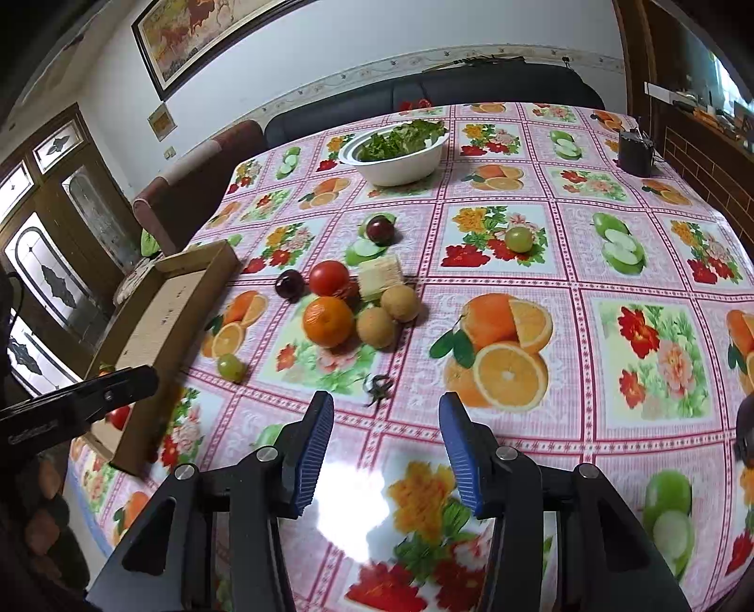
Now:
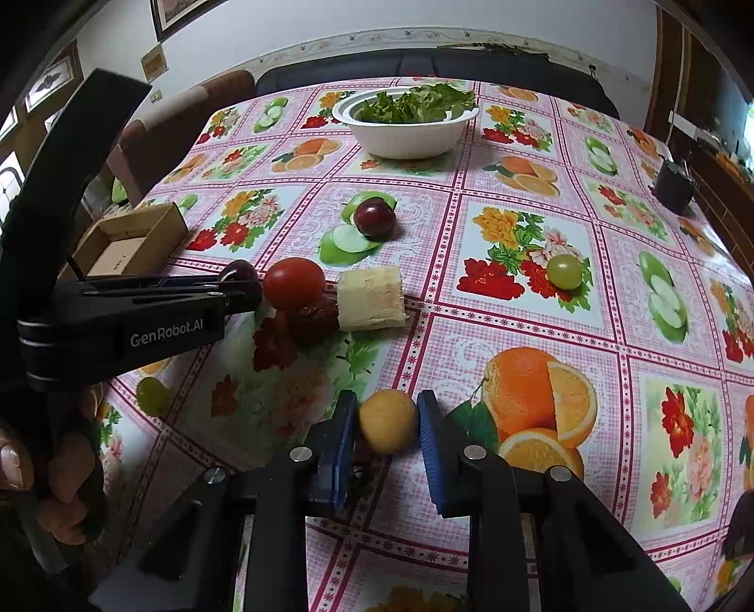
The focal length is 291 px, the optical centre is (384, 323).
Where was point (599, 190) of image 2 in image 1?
[562, 174]
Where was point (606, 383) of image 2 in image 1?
[560, 308]
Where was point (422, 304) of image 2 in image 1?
[417, 279]
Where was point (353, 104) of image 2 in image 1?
[354, 147]
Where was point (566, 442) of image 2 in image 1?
[528, 349]
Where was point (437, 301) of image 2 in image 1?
[427, 276]
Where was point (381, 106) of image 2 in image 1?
[375, 146]
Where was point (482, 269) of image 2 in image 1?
[458, 250]
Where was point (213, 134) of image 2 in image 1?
[241, 184]
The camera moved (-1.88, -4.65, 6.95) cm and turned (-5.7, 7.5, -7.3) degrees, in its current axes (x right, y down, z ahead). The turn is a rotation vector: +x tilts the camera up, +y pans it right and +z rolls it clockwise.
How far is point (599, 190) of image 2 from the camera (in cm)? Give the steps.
In image 1: (562, 174)
Lens distortion: too large to triangulate
Depth by eye ~ 22.2 cm
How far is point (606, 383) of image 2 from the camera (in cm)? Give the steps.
In image 1: (560, 308)
Lens distortion: too large to triangulate
Depth by eye ~ 11.9 cm
